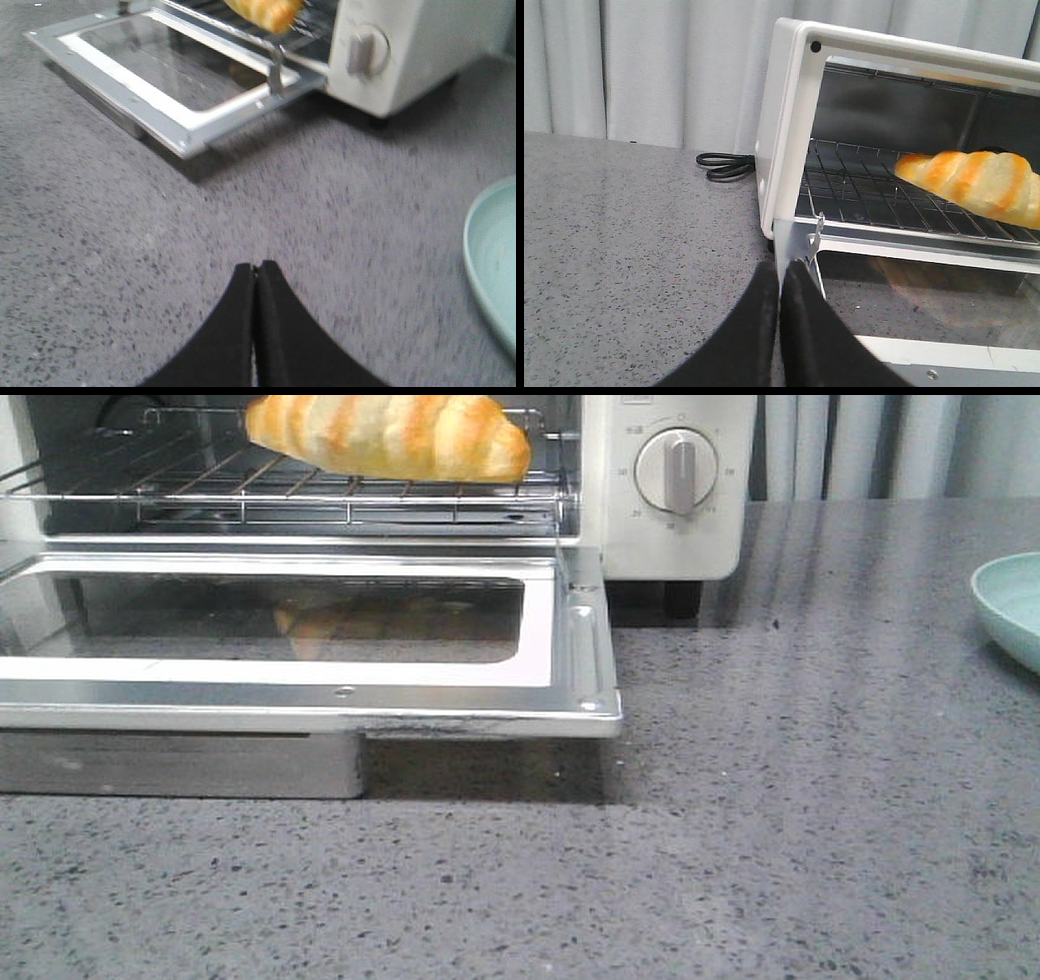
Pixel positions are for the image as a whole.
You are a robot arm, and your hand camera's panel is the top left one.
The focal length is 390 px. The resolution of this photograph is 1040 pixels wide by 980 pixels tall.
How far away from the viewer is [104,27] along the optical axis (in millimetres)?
468

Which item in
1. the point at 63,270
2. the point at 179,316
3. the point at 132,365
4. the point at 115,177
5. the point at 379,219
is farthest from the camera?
the point at 115,177

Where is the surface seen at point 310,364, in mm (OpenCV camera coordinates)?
(8, 30, 66)

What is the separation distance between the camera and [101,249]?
24.6cm

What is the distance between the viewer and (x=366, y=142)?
346 mm

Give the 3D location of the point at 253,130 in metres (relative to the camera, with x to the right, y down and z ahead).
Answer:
(-0.007, -0.050, 0.358)

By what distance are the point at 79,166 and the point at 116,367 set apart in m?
0.17

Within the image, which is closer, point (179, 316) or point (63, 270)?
point (179, 316)

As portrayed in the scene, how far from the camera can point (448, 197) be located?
29.4 cm

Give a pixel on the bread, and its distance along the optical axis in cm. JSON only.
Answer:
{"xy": [264, 12], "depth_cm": 33.2}

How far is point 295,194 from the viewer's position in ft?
0.96

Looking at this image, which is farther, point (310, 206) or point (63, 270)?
point (310, 206)

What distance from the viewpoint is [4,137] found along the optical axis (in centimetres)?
33.6

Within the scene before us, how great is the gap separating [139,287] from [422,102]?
1.082ft

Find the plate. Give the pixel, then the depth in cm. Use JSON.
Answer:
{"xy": [494, 258], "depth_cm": 24.5}

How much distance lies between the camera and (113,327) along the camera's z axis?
0.678 ft

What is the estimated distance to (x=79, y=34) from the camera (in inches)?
16.87

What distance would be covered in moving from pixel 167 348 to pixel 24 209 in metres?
0.15

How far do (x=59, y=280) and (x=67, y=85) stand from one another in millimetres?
256
